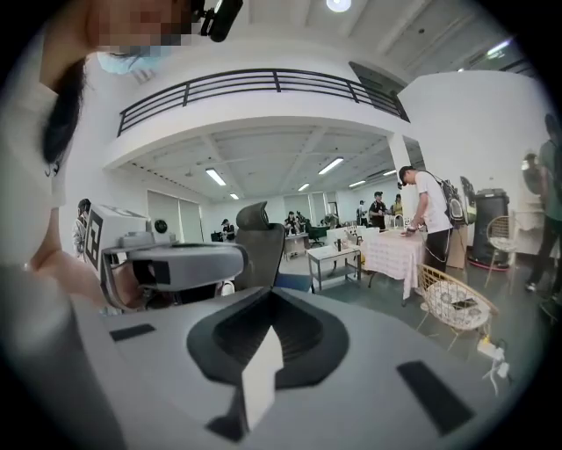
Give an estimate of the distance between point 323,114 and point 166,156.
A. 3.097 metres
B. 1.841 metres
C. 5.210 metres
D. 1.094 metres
A.

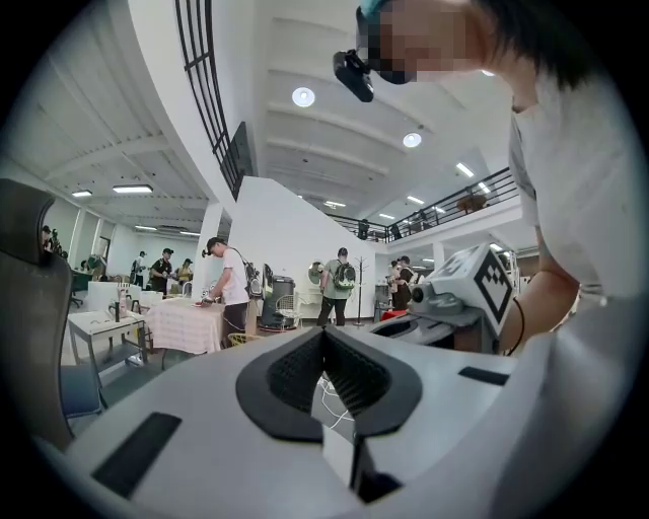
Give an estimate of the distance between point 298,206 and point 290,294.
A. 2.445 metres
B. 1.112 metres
A.

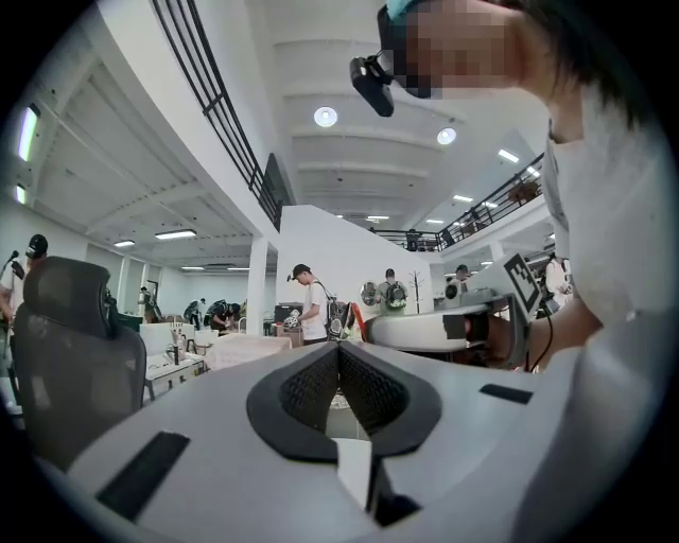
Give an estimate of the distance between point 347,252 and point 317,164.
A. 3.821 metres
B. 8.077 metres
A.

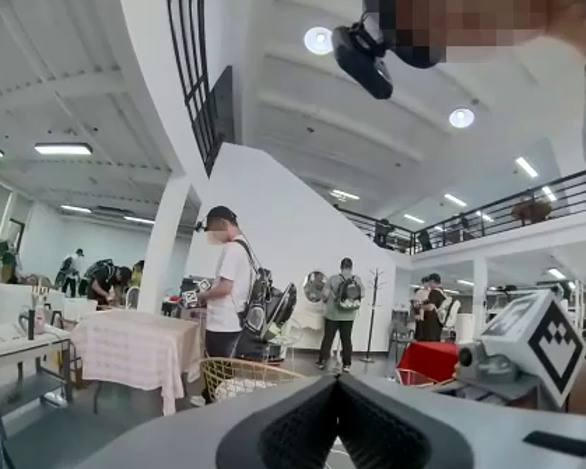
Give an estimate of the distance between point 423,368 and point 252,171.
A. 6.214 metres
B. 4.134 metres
B.

